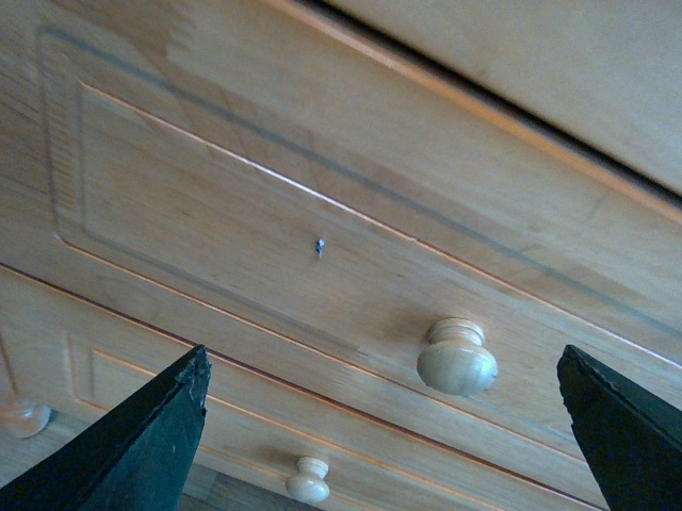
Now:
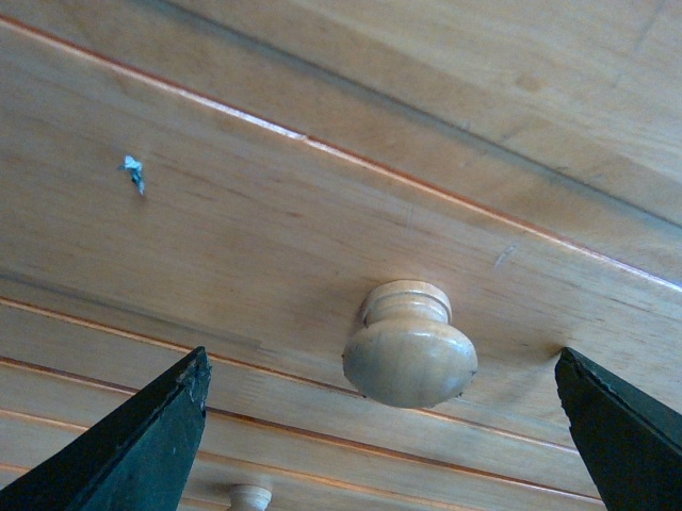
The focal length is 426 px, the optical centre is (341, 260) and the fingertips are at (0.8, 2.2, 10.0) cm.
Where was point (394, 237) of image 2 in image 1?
[455, 294]
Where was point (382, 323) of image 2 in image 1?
[444, 341]
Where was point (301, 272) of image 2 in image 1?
[396, 307]
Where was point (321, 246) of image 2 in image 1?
[411, 294]
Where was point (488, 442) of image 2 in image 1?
[502, 440]
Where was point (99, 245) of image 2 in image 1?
[280, 279]
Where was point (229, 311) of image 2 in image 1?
[345, 325]
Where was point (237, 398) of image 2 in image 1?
[329, 385]
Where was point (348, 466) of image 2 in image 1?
[395, 449]
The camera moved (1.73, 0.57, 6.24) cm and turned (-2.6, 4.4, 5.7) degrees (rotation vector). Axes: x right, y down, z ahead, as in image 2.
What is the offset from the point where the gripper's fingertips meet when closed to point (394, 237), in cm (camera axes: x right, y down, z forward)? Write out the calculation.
Same point in image 1: (455, 294)
Lens distortion: small
Without the rotation = (455, 294) rotated by (2.6, -4.4, -5.7) degrees = (422, 265)
Parallax in x = 422 - 394 = 28 px
Pixels from centre = 422 - 341 = 81 px
Depth = (focal length * move right - pixels from centre * move ahead) / parallax = (426 * 1.73 - 81 * 6.24) / 28 = (736.98 - 505.44) / 28 = 231.54 / 28 = 8.3 cm
Right of the camera = (x - centre x) * depth / focal length = (394 - 341) * 8.3 / 426 = 1.0 cm
Down from the camera = (y - centre y) * depth / focal length = (237 - 260) * 8.3 / 426 = -0.4 cm
From the fingertips = (right, down, depth) - fingertips = (1.0, -0.4, 8.3) - (0.8, 2.2, 10.0) = (0.2, -2.6, -1.7) cm
Between the fingers? no
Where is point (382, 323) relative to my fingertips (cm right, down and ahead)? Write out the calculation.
Same point in image 1: (444, 341)
Lens distortion: small
Without the rotation = (444, 341) rotated by (2.6, -4.4, -5.7) degrees = (416, 311)
Parallax in x = 416 - 382 = 34 px
Pixels from centre = 416 - 341 = 75 px
Depth = (focal length * move right - pixels from centre * move ahead) / parallax = (426 * 1.73 - 75 * 6.24) / 34 = (736.98 - 468) / 34 = 268.98 / 34 = 7.9 cm
Right of the camera = (x - centre x) * depth / focal length = (382 - 341) * 7.9 / 426 = 0.8 cm
Down from the camera = (y - centre y) * depth / focal length = (323 - 260) * 7.9 / 426 = 1.2 cm
From the fingertips = (right, down, depth) - fingertips = (0.8, 1.2, 7.9) - (0.8, 2.2, 10.0) = (0.0, -1.0, -2.1) cm
Between the fingers? no
